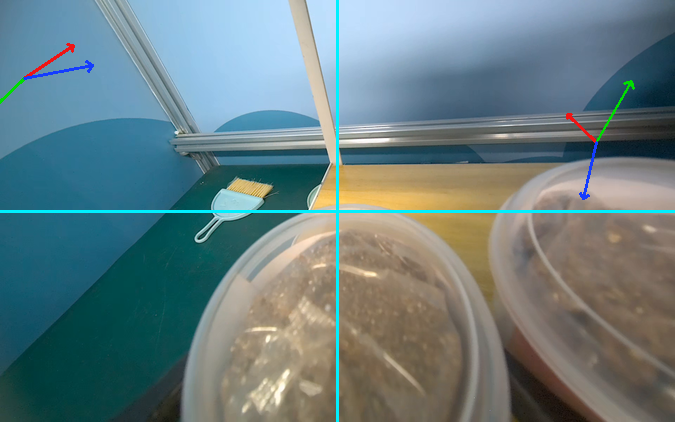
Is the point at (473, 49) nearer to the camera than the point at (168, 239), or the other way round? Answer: the point at (473, 49)
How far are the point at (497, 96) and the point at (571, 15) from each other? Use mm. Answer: 108 mm
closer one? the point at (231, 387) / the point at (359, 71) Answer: the point at (231, 387)
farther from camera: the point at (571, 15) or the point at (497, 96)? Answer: the point at (497, 96)
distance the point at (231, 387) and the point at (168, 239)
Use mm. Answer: 508 mm
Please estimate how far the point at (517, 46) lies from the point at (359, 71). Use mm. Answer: 225 mm
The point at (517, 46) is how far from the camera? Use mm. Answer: 326 mm
